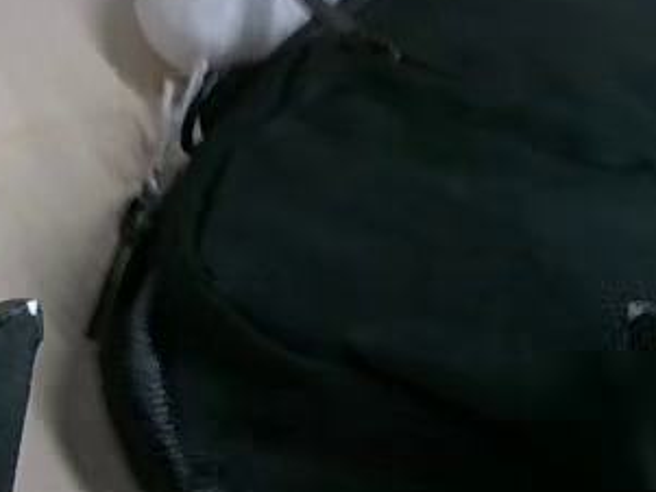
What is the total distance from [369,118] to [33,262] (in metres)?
0.08

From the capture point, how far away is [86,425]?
0.14 metres

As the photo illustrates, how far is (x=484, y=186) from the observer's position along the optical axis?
6.79 inches

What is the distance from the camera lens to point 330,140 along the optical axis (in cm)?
17.7

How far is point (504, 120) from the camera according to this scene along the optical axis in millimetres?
197

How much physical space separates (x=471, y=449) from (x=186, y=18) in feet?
0.42

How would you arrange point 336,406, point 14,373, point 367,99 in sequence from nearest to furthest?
point 14,373 < point 336,406 < point 367,99

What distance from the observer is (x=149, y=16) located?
0.21m

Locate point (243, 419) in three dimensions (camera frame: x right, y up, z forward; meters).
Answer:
(-0.013, -0.027, 0.134)

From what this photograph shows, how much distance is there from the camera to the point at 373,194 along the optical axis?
0.550 feet

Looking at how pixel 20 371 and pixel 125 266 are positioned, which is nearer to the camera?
pixel 20 371

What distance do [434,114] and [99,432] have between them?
3.97 inches

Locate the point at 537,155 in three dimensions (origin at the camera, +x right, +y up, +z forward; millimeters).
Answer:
(44, 19, 188)

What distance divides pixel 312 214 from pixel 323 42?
0.05m

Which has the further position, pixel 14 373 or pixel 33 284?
pixel 33 284

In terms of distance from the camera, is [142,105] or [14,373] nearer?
[14,373]

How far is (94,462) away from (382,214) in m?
0.07

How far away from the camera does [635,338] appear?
0.340ft

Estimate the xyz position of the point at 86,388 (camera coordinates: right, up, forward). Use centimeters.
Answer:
(-4.2, -2.5, 14.7)

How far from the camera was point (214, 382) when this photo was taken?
136 mm

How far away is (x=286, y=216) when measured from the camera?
6.16 inches

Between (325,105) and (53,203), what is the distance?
0.201 feet

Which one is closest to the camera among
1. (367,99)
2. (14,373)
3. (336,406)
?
(14,373)
